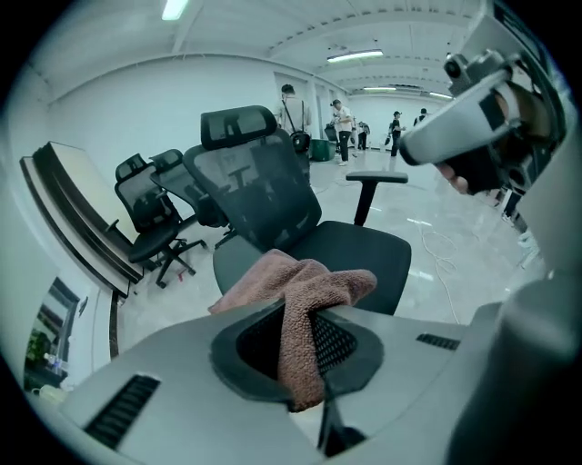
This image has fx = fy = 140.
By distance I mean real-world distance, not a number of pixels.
Checking: how far is the spot at column 261, row 164 from the spot at column 393, row 223?
Answer:
1.47 meters
the depth at the spot at column 386, row 131?
Answer:
3.99 meters
Does the camera see the spot at column 306, row 250 from a shorter distance than the spot at column 326, row 148? Return a boolean.
Answer:
True
The spot at column 275, row 203 vs the spot at column 338, row 208: is the first one farther from the camera? Return a boolean.
Answer:
False
Compared with the spot at column 261, row 164, is the spot at column 393, row 223 farther from the camera? Return a boolean.
Answer:
True
Checking: how far is the spot at column 275, row 203 from the spot at column 306, row 250?
Answer:
0.24 meters
